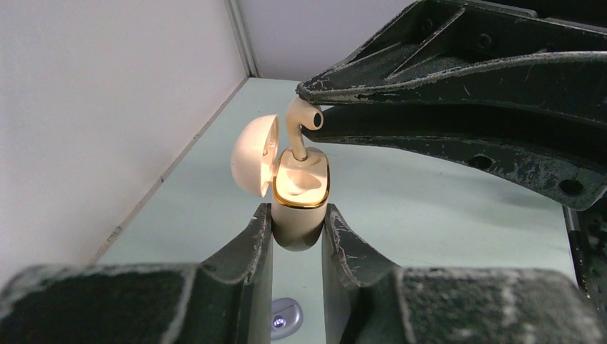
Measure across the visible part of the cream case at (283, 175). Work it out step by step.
True span: about 3.7 cm
Endpoints: (235, 181), (328, 170)
Span in pixels = sqrt((328 - 235)^2 + (181 - 170)^2) = 94 px
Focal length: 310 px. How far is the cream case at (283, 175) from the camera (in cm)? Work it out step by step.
Depth = focal length * true span / span in pixels = 310 * 3.7 / 94 = 12.2 cm
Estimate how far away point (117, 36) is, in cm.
52.4
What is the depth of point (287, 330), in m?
0.06
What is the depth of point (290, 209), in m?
0.12
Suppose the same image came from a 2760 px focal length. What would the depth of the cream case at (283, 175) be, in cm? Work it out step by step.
Depth = focal length * true span / span in pixels = 2760 * 3.7 / 94 = 108.6 cm
